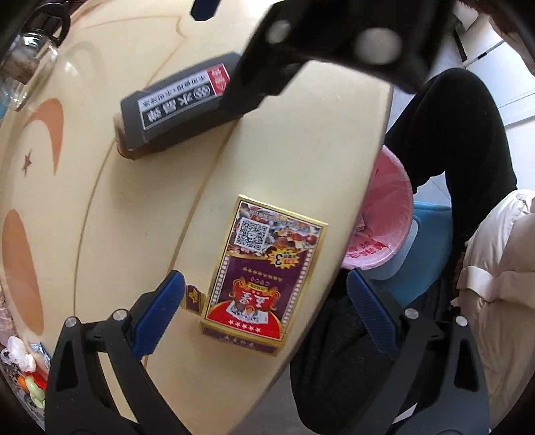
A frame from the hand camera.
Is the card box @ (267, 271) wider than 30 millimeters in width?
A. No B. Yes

B. Yes

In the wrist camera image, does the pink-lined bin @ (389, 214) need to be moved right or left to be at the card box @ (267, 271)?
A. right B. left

B. left

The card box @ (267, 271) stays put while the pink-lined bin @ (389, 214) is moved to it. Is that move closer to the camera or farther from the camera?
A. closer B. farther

A. closer

